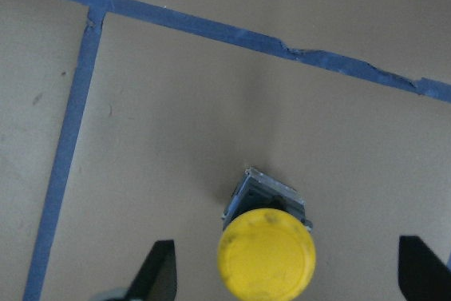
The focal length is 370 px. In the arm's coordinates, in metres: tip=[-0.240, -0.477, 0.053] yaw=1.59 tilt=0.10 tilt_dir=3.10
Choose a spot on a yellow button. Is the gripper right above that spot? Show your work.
Yellow button: at (267, 251)
Spot straight below the gripper: (284, 247)
Offset right in the picture ≈ -0.008 m
Offset up in the picture ≈ 0.005 m
Picture right, in the arm's axes = (cos(yaw), sin(yaw)) = (cos(1.59), sin(1.59)) = (-0.019, 1.000)
Picture up, in the arm's axes = (-sin(yaw), cos(yaw)) = (-1.000, -0.019)
Move = offset right × picture right + offset up × picture up = -0.008 × (-0.019, 1.000) + 0.005 × (-1.000, -0.019) = (-0.005, -0.008) m
Goal = tip + move = (-0.240, -0.477) + (-0.005, -0.008) = (-0.245, -0.485) m
Length of the move = √((-0.005)² + (-0.008)²) = 0.009 m
Lined up (within 0.02 m)? 0.009 < 0.02, so yes
